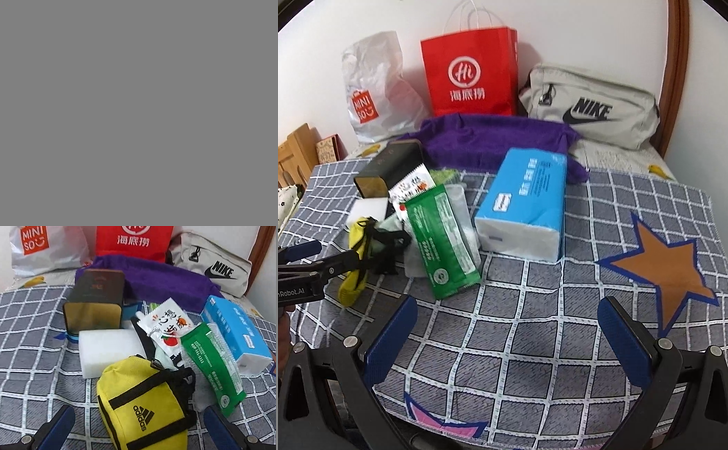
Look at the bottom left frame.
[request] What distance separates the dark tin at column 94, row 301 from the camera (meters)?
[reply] 0.184 meters
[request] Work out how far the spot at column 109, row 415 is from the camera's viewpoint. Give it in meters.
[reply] 0.131 meters
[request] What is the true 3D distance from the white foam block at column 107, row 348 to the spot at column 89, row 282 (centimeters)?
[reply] 11.6 centimeters
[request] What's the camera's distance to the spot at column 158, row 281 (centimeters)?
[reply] 39.8 centimeters
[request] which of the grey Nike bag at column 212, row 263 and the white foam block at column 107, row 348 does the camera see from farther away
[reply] The grey Nike bag
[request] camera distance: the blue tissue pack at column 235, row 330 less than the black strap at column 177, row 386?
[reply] No
